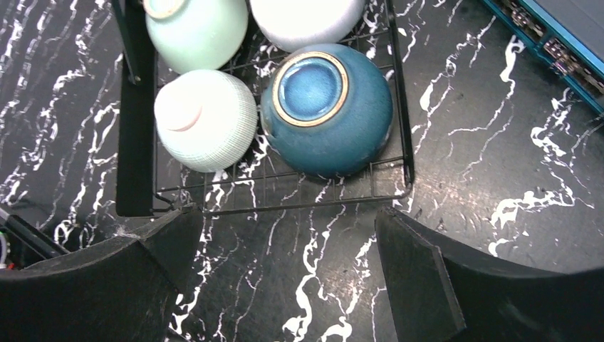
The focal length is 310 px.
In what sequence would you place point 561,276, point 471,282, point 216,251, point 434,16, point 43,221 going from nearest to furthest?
point 561,276 < point 471,282 < point 434,16 < point 216,251 < point 43,221

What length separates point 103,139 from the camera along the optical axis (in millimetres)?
424

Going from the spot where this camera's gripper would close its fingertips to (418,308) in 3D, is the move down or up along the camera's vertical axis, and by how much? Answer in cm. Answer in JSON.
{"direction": "down", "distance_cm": 2.5}

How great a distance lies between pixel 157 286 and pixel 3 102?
0.614m

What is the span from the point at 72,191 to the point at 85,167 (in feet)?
0.128

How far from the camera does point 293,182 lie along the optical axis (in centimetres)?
33.1

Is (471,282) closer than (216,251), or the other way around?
(471,282)

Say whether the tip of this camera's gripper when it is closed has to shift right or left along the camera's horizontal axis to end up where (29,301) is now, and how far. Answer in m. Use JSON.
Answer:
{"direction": "left", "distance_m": 0.042}

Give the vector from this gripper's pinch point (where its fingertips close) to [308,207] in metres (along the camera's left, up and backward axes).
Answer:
(-0.014, -0.017, -0.173)

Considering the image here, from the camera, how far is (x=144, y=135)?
347 mm

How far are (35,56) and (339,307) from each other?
595 mm

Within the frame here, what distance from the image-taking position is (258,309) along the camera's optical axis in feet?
1.063

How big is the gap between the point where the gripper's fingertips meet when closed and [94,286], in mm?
88

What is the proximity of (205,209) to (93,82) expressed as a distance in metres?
0.272

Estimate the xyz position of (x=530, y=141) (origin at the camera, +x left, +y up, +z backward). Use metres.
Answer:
(-0.200, 0.029, -0.269)

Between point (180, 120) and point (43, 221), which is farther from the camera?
point (43, 221)

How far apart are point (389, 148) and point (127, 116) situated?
0.907 ft

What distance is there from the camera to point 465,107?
288mm

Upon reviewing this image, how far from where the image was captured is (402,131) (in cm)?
27.7

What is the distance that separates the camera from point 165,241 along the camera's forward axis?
0.362ft

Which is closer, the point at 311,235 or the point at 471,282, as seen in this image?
the point at 471,282

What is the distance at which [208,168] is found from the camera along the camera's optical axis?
1.054 ft

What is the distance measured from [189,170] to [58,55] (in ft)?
1.044

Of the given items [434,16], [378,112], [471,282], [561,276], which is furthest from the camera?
[434,16]

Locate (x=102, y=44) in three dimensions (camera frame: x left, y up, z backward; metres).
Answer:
(0.293, 0.190, -0.449)

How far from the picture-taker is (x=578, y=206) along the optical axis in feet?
0.827

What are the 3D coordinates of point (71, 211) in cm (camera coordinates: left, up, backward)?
(32.1, -5.2, -42.4)
